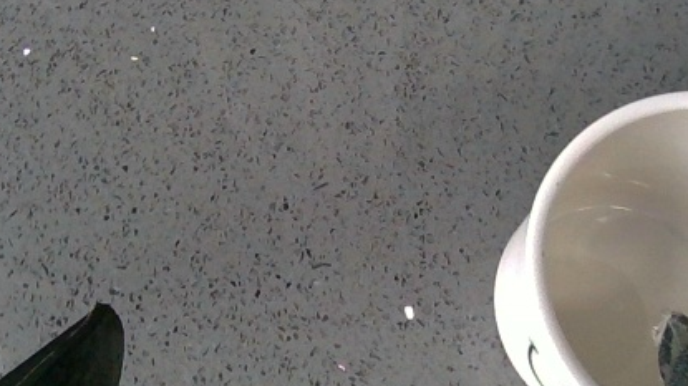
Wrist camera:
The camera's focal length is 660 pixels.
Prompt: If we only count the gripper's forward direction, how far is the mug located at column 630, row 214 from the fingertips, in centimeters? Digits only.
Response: 12.9

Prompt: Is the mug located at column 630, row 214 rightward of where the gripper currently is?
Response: Yes

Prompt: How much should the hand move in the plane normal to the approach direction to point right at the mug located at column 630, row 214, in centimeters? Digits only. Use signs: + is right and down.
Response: [10.4, 5.9]

